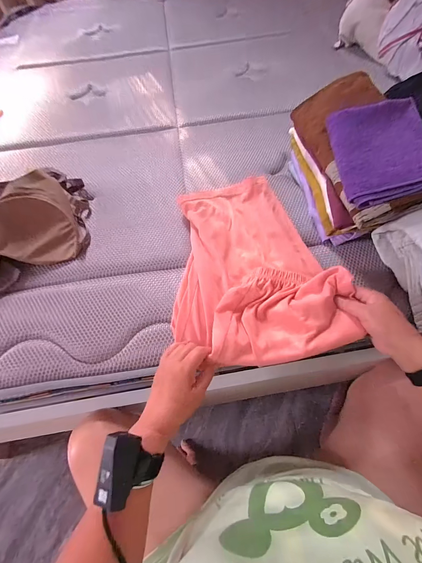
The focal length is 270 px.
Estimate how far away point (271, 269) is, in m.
0.429
